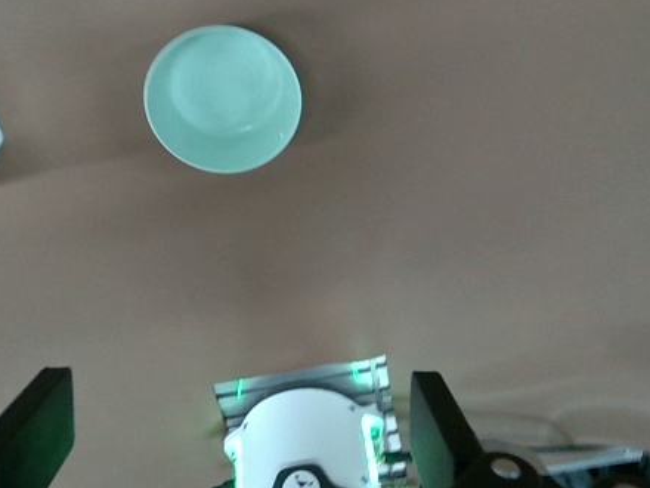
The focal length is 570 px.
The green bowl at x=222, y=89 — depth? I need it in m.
roughly 0.476 m
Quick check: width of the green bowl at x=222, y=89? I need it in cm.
roughly 12.5 cm
